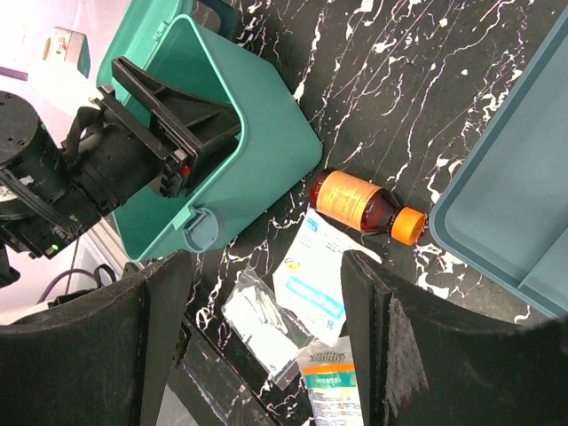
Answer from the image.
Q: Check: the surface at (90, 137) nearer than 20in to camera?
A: yes
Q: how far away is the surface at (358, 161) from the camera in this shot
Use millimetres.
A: 342mm, roughly.
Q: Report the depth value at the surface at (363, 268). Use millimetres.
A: 116mm from the camera.
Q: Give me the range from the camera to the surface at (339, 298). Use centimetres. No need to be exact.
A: Maybe 33cm.
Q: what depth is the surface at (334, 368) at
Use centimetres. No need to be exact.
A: I'd estimate 34cm.
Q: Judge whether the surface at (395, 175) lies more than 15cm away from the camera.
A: yes
